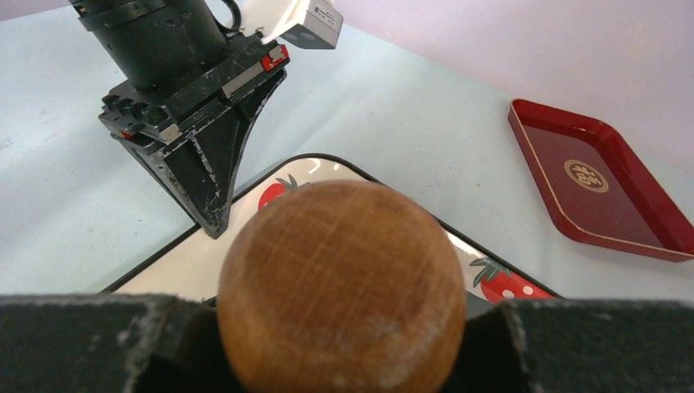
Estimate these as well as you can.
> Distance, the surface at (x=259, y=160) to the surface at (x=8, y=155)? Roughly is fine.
18 cm.
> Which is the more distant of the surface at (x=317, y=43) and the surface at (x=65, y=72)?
The surface at (x=65, y=72).
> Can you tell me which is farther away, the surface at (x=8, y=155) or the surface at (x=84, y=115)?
The surface at (x=84, y=115).
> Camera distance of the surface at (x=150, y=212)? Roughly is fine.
26 cm.
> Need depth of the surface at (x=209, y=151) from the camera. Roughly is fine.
21 cm.
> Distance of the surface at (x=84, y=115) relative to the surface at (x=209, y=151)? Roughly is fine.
18 cm.
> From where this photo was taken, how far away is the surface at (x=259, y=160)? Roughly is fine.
32 cm.
